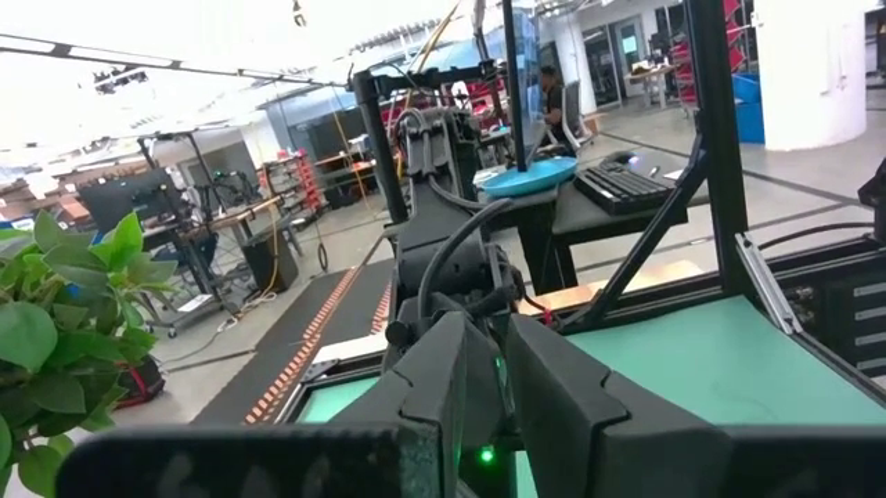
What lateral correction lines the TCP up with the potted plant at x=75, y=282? 9.6in to the left
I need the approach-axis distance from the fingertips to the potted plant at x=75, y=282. 6.2in
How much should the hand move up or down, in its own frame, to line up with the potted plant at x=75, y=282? 2.2in down
